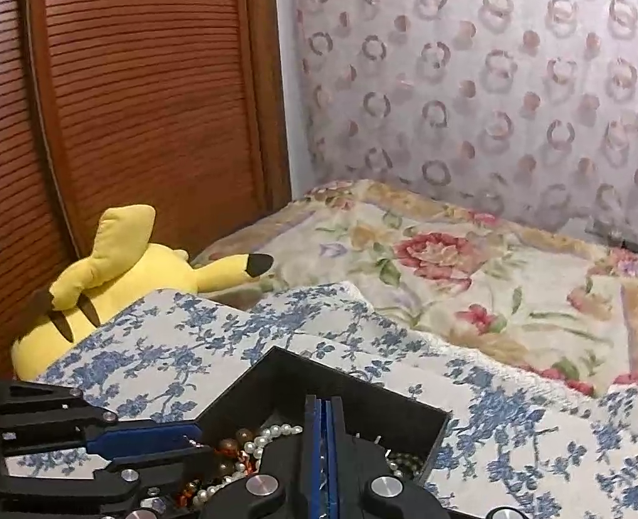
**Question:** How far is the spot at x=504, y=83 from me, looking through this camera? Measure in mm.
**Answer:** That's 1598 millimeters.

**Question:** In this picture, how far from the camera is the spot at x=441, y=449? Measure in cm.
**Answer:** Its depth is about 23.5 centimeters.

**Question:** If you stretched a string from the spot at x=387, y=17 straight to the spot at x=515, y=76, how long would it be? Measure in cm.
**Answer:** That's roughly 71.3 centimeters.

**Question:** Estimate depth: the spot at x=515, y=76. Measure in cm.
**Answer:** Close to 155.3 centimeters.

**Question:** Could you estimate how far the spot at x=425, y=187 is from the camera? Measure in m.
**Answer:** About 2.058 meters.

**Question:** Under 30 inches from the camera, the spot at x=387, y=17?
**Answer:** nope

